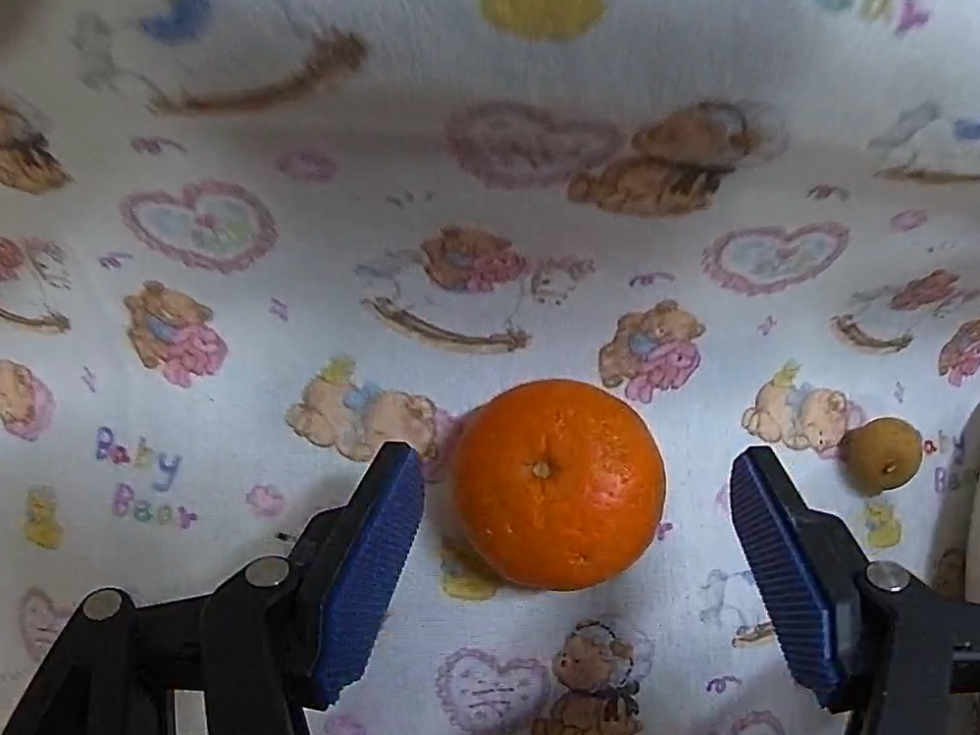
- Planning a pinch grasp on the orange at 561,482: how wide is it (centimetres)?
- roughly 4.6 cm
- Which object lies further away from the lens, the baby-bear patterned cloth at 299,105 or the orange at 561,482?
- the orange
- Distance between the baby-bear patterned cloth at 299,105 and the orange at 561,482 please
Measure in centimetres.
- roughly 8.8 cm
